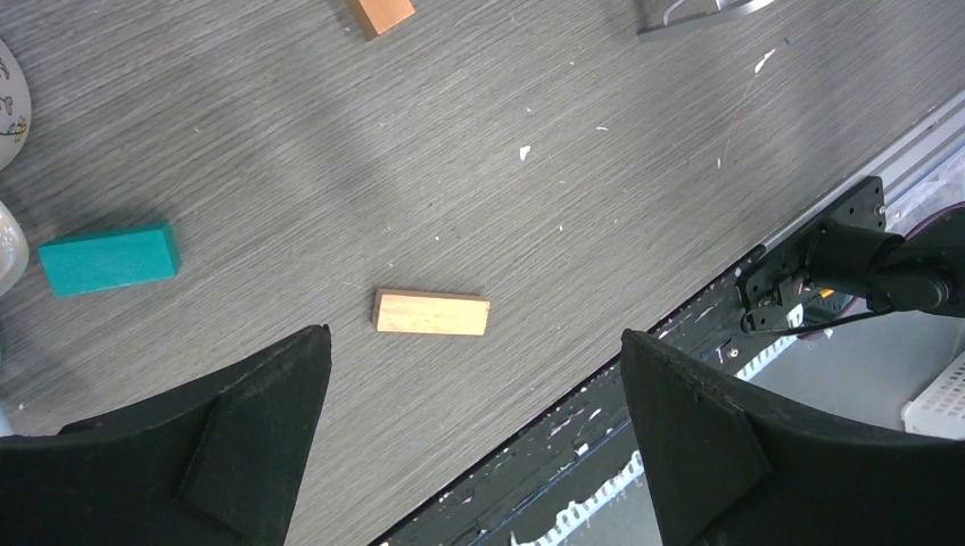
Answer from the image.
[request] Mirror this picture across its horizontal midline: is the teal block at pixel column 129, row 256 now left or right of centre?
(1) right
(2) left
[reply] 2
[request] Which way, left or right, should you tell someone standing behind the camera and facing the same way to turn so the teal block at pixel column 129, row 256 is straight ahead?
(1) left
(2) right
[reply] 1
